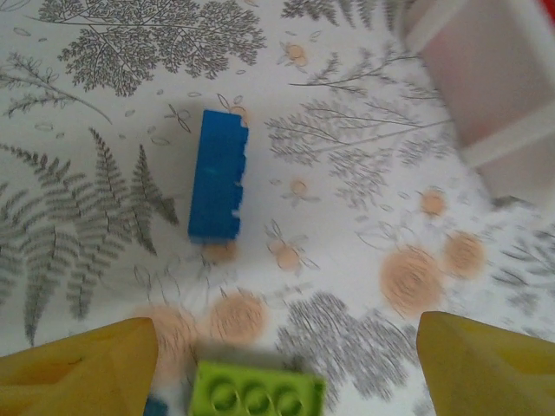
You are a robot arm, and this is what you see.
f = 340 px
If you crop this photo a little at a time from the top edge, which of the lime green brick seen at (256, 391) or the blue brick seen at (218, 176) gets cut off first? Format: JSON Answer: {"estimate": "the blue brick"}
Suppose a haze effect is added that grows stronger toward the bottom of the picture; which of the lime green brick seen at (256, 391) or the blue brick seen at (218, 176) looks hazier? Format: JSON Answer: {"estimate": "the lime green brick"}
